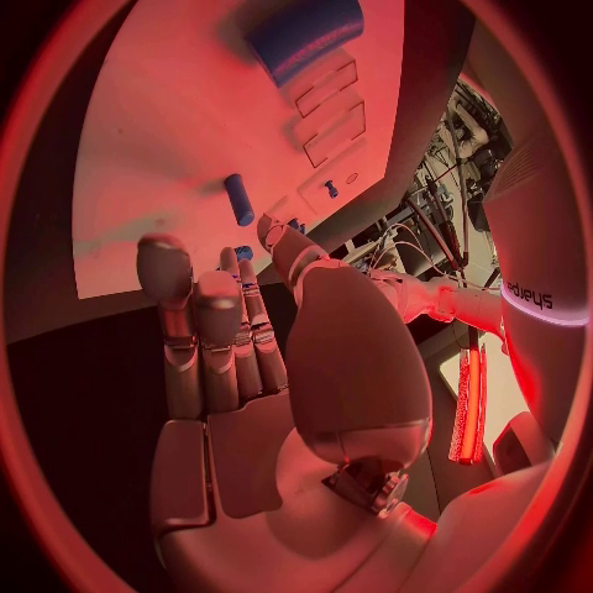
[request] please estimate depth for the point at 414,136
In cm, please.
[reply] 20.1 cm
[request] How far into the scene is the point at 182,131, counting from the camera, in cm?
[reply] 7.7 cm
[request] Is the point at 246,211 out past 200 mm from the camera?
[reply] nope
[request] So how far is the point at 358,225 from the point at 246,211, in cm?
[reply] 54.9 cm
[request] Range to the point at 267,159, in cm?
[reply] 14.6 cm
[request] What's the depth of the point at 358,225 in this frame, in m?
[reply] 0.569 m
